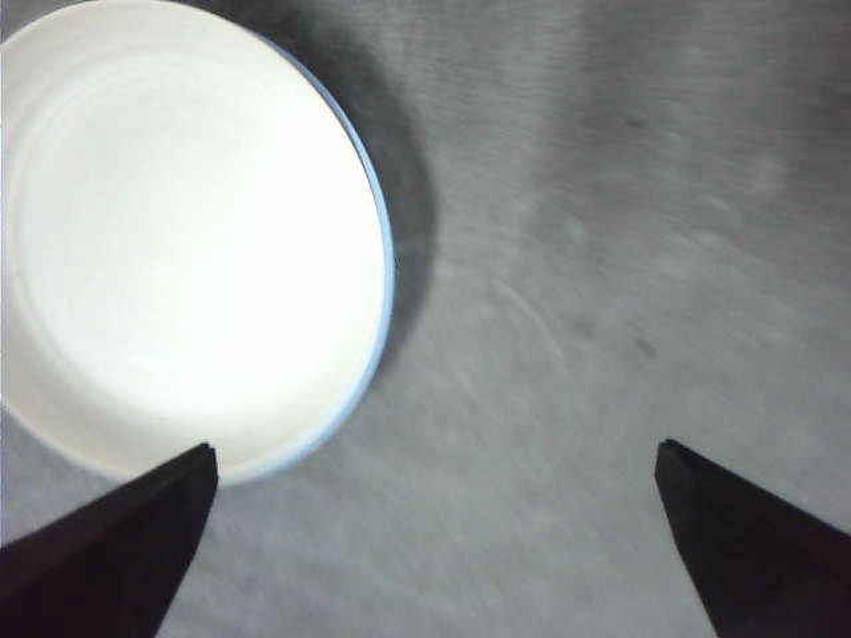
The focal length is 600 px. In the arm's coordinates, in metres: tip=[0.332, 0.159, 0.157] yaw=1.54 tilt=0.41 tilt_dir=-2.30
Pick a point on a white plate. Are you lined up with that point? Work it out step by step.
White plate: at (188, 239)
Where the gripper would land: (537, 356)
Error right in the image ≈ -0.151 m
Error up in the image ≈ 0.046 m
Image right, in the arm's axes = (cos(yaw), sin(yaw)) = (cos(1.54), sin(1.54)) = (0.031, 1.000)
Image up, in the arm's axes = (-sin(yaw), cos(yaw)) = (-1.000, 0.031)
Move = error right × image right + error up × image up = -0.151 × (0.031, 1.000) + 0.046 × (-1.000, 0.031) = (-0.051, -0.150) m
Goal = tip + move = (0.332, 0.159) + (-0.051, -0.150) = (0.281, 0.009) m
Distance to move = √((-0.051)² + (-0.150)²) = 0.158 m
Lined up (within 0.02 m)? 0.158 ≥ 0.02, so no
